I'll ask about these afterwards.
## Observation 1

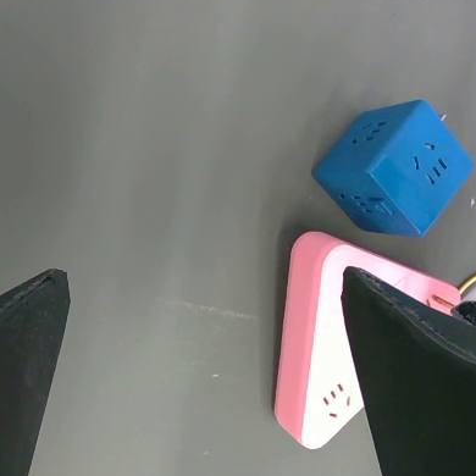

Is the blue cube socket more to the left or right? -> Right
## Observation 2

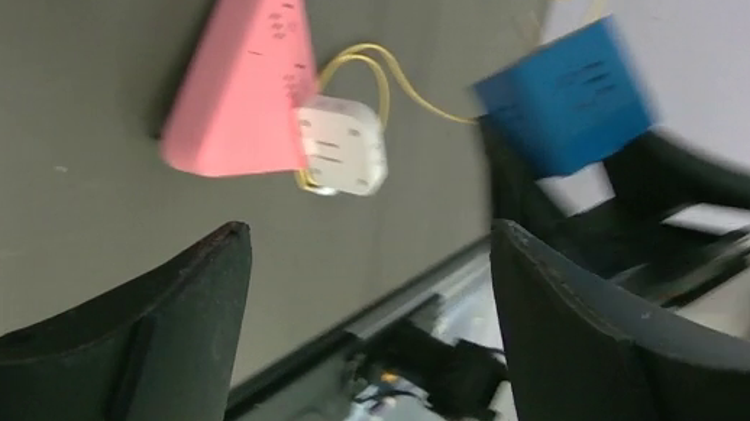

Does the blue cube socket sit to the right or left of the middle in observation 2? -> Right
